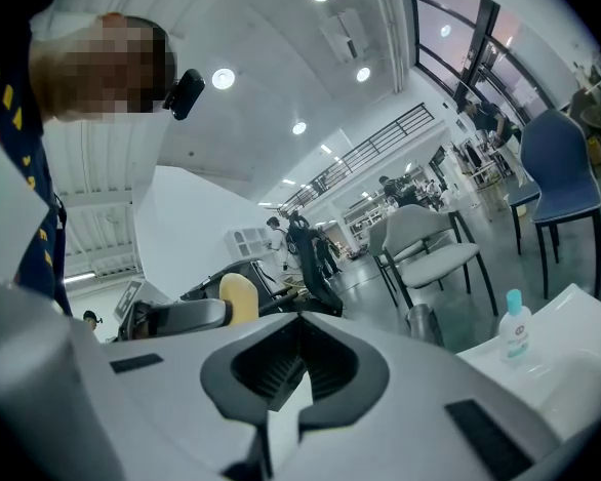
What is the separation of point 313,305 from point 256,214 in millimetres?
3305

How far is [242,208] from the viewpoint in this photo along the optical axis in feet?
11.757

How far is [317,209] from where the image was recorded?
6.176 meters

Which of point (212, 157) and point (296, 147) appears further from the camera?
point (296, 147)

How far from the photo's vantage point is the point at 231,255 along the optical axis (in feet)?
9.116

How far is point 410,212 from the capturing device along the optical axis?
94.1cm

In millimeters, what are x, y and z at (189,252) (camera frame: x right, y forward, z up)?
(-1737, 2121, -198)

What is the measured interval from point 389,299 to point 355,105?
660.0 centimetres

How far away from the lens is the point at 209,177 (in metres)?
5.561

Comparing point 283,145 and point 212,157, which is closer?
point 212,157

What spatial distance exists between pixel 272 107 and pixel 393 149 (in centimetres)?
427.4

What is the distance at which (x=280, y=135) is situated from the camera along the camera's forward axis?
514.1 cm

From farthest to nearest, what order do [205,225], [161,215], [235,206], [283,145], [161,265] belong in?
[283,145]
[235,206]
[205,225]
[161,215]
[161,265]

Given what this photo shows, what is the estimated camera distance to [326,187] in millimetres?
6032

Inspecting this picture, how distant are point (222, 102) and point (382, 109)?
5.518 meters

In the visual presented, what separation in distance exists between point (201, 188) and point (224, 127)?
2.837m

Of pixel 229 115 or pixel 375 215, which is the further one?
pixel 375 215

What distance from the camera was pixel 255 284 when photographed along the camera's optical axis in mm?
1416

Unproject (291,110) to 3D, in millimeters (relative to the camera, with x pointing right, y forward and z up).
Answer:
(-312, 4280, 4399)

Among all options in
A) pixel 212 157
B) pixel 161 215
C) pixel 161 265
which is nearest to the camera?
pixel 161 265

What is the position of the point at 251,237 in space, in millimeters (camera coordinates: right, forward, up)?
(-1000, 3095, 62)

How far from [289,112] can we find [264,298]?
18.782 ft

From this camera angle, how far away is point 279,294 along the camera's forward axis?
1401mm
